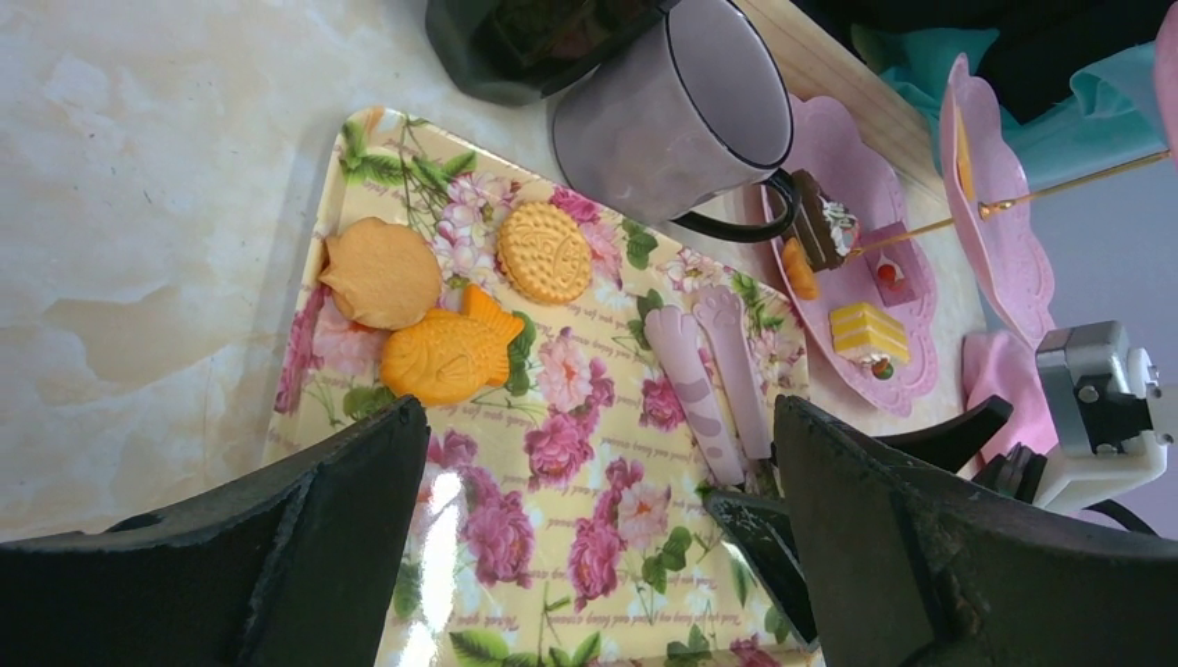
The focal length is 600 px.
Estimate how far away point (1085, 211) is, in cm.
70.1
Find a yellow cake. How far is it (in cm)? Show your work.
Location: (868, 334)
Endpoints: (868, 303), (870, 363)
Apparent size = √((870 - 868)² + (363 - 303)²) = 60 px
Real size ≈ 4.3 cm
Depth = focal length · real size / apparent size = 600 · 4.3 / 60 = 43.0 cm
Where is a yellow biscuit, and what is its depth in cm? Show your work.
Location: (546, 257)
Endpoints: (517, 210), (572, 300)
Apparent size = √((572 - 517)² + (300 - 210)²) = 105 px
Real size ≈ 4.6 cm
Depth = focal length · real size / apparent size = 600 · 4.6 / 105 = 26.3 cm
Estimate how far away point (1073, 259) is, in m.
0.703
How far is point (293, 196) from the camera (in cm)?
21.4
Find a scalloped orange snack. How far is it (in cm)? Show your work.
Location: (443, 357)
Endpoints: (427, 311), (476, 389)
Apparent size = √((476 - 427)² + (389 - 311)²) = 92 px
Real size ≈ 3.4 cm
Depth = focal length · real size / apparent size = 600 · 3.4 / 92 = 22.2 cm
